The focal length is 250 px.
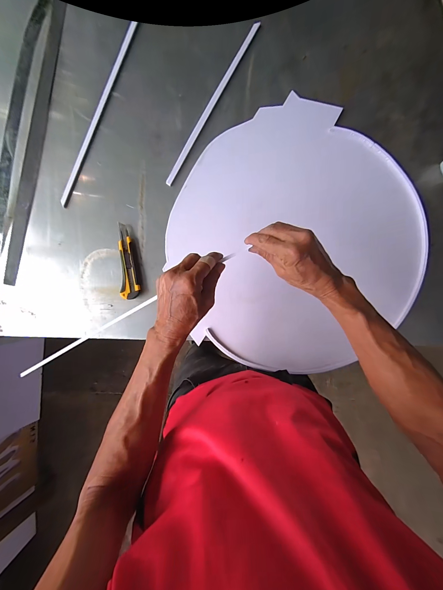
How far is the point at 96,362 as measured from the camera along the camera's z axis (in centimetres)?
156.1

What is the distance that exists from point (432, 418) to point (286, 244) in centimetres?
27.0

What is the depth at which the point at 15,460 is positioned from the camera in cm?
130.5

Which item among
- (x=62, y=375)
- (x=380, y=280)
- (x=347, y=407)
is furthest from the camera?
(x=62, y=375)

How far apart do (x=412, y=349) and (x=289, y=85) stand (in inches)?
22.69

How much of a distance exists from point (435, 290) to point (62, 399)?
5.980ft

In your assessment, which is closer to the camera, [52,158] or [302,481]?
[302,481]

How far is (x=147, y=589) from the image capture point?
0.173 metres

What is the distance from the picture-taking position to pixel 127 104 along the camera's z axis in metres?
0.532

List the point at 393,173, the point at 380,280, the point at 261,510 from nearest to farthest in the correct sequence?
the point at 261,510 < the point at 393,173 < the point at 380,280

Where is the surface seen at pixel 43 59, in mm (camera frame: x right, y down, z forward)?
(-372, -492, 512)

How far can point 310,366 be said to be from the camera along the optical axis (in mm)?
549

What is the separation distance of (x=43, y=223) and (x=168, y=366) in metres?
0.461

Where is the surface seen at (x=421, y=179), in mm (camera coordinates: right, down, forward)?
(453, -260, 555)

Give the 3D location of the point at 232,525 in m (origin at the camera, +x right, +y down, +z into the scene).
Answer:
(0.009, 0.187, 0.198)

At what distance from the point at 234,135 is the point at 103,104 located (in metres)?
0.289

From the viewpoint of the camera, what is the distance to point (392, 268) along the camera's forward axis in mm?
555

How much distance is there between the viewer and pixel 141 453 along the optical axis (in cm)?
32.9

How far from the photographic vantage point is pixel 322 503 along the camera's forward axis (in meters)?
0.205

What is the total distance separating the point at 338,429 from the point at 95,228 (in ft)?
2.032

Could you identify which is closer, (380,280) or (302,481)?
(302,481)

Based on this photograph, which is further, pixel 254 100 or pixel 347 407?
pixel 347 407

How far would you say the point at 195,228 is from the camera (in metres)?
0.587
